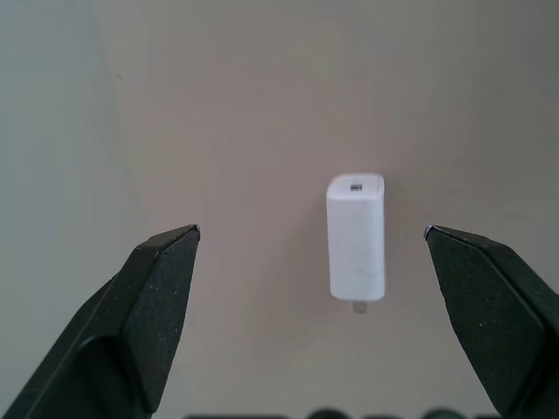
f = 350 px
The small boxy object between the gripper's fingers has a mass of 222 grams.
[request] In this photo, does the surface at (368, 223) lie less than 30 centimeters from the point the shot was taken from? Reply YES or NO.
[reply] YES
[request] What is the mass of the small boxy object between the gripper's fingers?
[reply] 222 grams
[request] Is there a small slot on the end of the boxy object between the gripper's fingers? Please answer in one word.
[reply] Yes
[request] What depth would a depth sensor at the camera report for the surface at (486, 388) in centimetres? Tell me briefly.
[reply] About 7.4 centimeters from the camera.
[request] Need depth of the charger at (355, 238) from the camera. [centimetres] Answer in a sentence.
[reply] I'd say 13.8 centimeters.
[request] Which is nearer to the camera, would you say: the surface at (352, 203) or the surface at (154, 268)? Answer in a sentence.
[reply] It's the surface at (154, 268).
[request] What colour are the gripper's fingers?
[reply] Black
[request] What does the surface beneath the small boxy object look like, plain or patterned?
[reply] It looks plain and smooth, with no obvious pattern.
